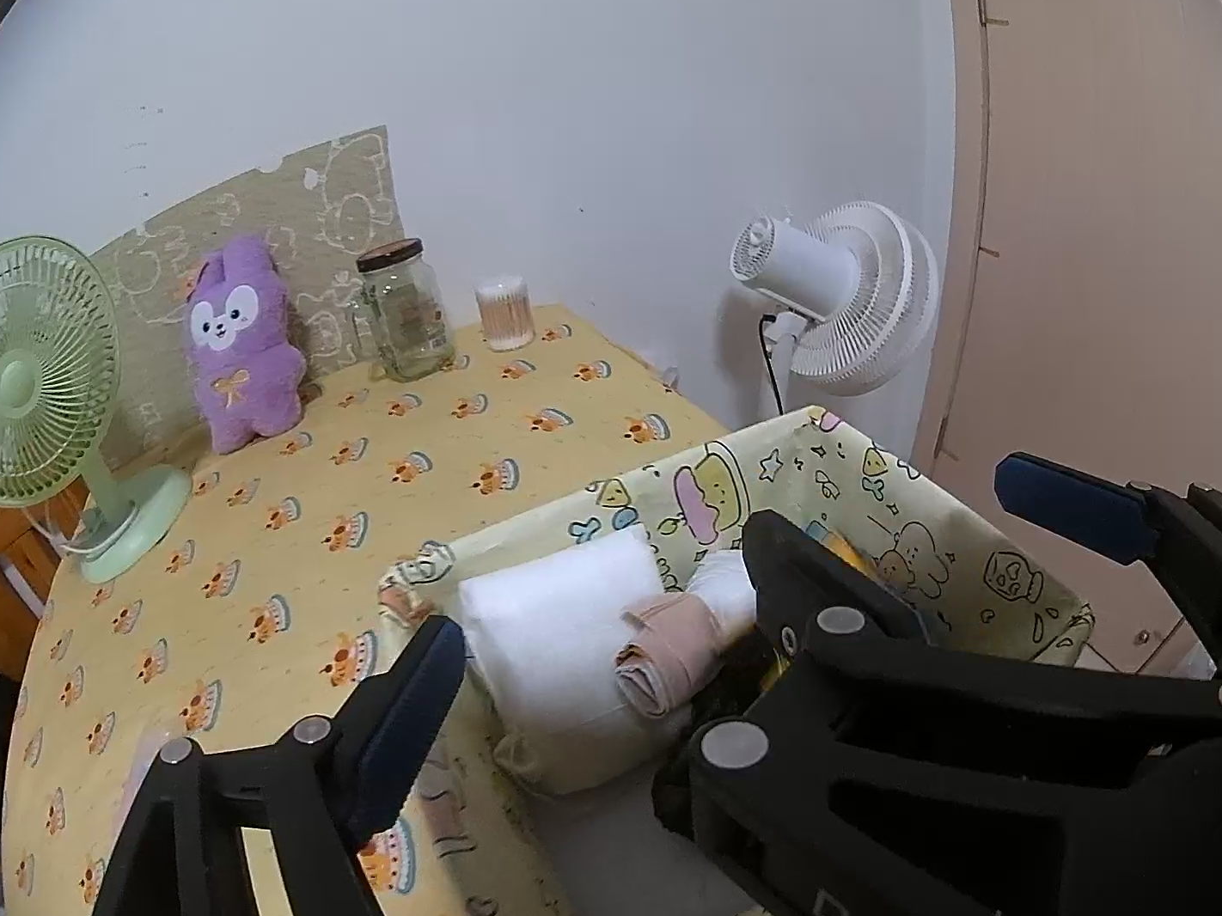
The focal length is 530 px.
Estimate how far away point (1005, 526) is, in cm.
104.5
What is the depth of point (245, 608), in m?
0.28
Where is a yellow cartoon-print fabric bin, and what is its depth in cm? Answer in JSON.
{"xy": [963, 534], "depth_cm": 16.3}
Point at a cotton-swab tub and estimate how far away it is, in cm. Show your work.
Pixel: (505, 314)
Edge pixels: (480, 319), (531, 308)
Span in pixels = √((531 − 480)² + (319 − 308)²) = 52 px
Actual span ≈ 5.5 cm
Depth = focal length × actual span ÷ span in pixels = 530 × 5.5 ÷ 52 = 56.1 cm
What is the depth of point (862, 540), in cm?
21.1
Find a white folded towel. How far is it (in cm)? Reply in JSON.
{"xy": [559, 637], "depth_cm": 16.5}
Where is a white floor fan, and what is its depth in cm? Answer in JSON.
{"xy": [843, 302], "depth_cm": 63.5}
